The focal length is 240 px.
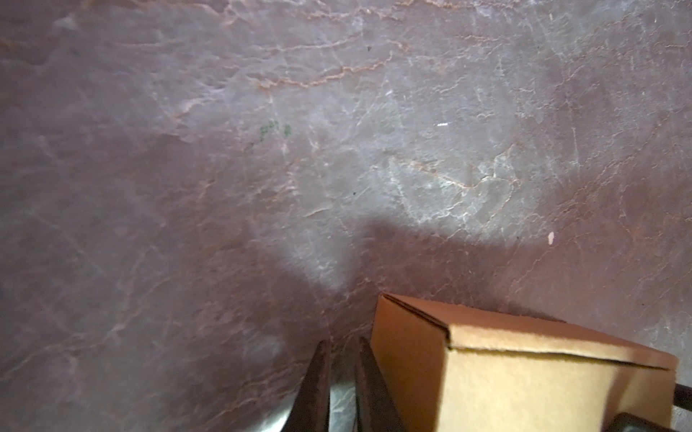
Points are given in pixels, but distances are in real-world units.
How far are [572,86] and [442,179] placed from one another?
0.405 ft

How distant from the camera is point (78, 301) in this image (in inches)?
2.94

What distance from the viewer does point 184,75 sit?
0.086m

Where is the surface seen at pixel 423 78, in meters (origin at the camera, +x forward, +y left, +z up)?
(0.119, -0.039, 0.062)

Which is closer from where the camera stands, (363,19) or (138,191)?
(138,191)

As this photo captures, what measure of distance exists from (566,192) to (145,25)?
22.6 centimetres

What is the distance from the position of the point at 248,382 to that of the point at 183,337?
28 mm

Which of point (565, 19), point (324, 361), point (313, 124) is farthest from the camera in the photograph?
point (565, 19)

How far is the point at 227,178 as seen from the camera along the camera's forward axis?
89mm

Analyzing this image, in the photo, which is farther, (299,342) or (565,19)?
(565,19)

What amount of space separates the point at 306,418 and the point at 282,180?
0.071 meters

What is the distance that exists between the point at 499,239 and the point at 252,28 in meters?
0.150

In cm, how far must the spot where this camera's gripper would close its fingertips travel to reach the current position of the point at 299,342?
1.7

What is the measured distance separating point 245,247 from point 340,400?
0.234 feet

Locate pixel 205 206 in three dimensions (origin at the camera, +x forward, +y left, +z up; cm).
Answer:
(8.7, 4.9, 0.3)

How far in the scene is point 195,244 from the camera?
8.6cm

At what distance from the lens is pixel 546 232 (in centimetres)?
14.7

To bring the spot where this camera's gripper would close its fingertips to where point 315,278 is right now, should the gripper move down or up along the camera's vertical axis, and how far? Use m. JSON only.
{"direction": "up", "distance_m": 0.027}

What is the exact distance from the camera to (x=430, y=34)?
121 millimetres

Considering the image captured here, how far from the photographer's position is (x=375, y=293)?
108 millimetres

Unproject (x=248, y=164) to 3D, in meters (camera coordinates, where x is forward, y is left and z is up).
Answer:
(0.092, 0.036, 0.018)

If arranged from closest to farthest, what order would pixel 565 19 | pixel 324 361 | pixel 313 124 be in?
pixel 324 361 < pixel 313 124 < pixel 565 19

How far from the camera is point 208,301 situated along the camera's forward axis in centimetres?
8.6

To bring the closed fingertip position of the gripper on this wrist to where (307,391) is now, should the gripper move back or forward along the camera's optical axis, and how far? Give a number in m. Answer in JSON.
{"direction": "back", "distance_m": 0.025}

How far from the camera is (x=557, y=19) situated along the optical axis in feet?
0.507

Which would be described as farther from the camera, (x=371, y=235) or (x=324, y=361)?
(x=371, y=235)

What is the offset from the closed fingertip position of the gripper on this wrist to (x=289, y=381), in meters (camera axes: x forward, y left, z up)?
(0.001, 0.020, -0.010)
